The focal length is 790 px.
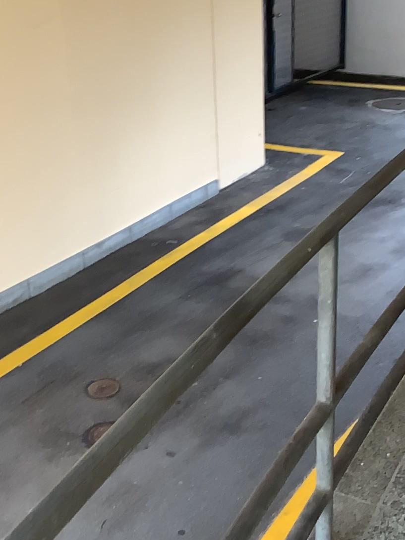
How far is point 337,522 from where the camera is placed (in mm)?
2210

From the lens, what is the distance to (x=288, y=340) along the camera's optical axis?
4.97 meters

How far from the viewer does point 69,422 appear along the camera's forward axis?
4336 mm

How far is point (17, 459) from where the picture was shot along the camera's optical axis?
4059 millimetres

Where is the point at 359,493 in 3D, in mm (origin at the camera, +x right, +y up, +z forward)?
(453, -644, 2325)

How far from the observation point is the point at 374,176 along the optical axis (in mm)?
1969

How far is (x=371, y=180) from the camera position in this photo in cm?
198

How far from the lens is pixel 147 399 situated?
1.01 metres

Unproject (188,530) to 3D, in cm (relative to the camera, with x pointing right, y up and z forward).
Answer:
(-6, -114, 349)

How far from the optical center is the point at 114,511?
3.63 m

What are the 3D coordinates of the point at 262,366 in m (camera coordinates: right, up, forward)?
(0.35, -0.57, 4.66)

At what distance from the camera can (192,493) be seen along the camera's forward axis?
12.2 ft
